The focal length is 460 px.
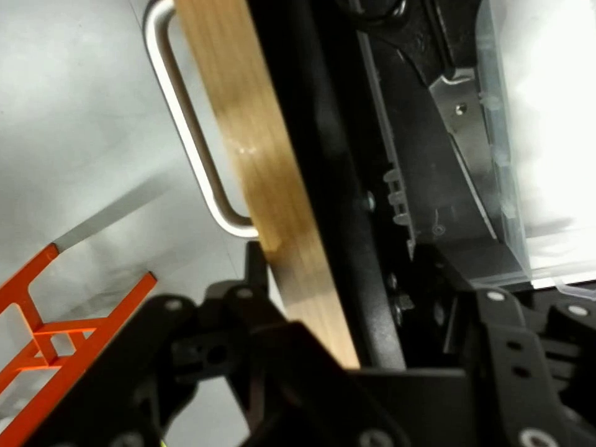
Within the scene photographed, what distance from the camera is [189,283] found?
3.721 feet

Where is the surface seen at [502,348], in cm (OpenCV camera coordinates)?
(4.3, 2.7, 10.1)

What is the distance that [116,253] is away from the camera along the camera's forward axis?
1130mm

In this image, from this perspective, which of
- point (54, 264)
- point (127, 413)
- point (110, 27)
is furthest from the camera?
point (54, 264)

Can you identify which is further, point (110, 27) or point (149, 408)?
point (110, 27)

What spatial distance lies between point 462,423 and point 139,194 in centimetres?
105.7

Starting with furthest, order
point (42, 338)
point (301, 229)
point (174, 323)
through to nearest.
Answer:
1. point (42, 338)
2. point (301, 229)
3. point (174, 323)

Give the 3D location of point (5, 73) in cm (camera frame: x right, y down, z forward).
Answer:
(-65.9, -33.8, 98.0)

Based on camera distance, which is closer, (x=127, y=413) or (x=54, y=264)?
(x=127, y=413)

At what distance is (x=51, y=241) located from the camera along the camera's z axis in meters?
1.14

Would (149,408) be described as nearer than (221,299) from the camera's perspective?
Yes

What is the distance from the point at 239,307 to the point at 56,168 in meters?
1.11

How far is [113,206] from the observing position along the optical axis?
107.8 cm

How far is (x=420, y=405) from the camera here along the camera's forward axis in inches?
3.58

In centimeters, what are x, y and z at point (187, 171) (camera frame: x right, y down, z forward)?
(-25.2, -11.8, 101.8)

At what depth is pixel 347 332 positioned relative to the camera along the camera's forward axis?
0.14 meters

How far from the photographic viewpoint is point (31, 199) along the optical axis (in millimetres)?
1101

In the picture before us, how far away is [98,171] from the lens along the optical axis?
104.6 centimetres

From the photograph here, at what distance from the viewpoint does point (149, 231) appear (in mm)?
1093

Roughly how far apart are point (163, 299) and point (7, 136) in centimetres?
116.0

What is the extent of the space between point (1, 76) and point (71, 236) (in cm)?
40.6

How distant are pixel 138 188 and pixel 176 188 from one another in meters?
0.10

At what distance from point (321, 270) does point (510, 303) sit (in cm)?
5.1
